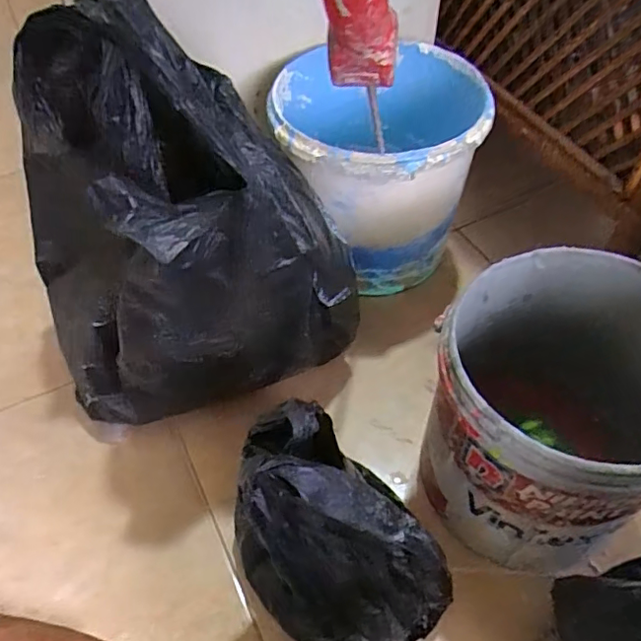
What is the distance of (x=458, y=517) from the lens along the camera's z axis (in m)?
0.430

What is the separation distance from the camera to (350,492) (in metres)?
0.334

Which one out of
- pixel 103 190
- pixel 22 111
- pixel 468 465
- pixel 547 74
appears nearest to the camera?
pixel 103 190

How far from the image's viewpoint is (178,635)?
1.403ft

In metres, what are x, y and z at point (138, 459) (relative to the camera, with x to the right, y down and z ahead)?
(-0.168, 0.128, 0.521)

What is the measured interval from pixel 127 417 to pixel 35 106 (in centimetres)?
27.3

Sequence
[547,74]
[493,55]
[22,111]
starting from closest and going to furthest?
[22,111] < [547,74] < [493,55]

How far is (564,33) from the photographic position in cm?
51.4

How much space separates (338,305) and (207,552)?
23.4 cm

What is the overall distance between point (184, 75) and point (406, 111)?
37.9 cm

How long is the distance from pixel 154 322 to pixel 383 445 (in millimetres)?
248

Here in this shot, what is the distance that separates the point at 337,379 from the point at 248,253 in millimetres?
223

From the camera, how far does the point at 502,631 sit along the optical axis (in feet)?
1.391

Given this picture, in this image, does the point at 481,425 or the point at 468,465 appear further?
the point at 468,465

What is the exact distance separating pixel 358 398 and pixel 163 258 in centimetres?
28.0

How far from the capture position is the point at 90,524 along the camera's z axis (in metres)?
0.486

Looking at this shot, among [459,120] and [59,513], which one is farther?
[459,120]

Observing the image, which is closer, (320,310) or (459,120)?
(320,310)

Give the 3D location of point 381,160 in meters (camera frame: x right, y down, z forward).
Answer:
(0.051, -0.135, 0.474)

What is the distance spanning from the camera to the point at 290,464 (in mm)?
316

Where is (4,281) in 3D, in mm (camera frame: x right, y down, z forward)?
(-370, -46, 659)

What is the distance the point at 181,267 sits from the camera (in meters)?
0.354

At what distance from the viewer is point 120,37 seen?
0.313 metres
